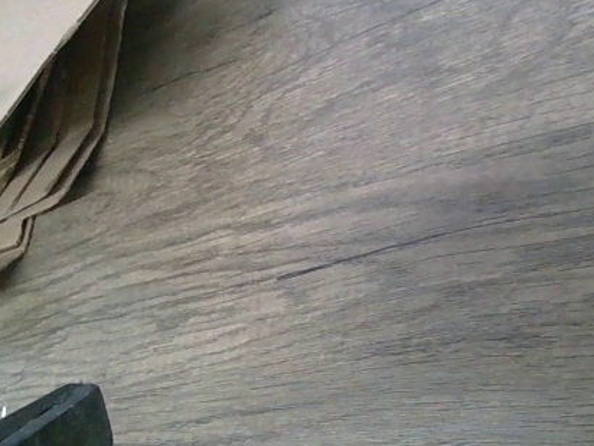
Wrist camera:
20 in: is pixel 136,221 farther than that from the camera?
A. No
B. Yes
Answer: A
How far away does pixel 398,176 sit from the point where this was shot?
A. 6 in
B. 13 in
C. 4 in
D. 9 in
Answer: D
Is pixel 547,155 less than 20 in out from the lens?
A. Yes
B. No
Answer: A
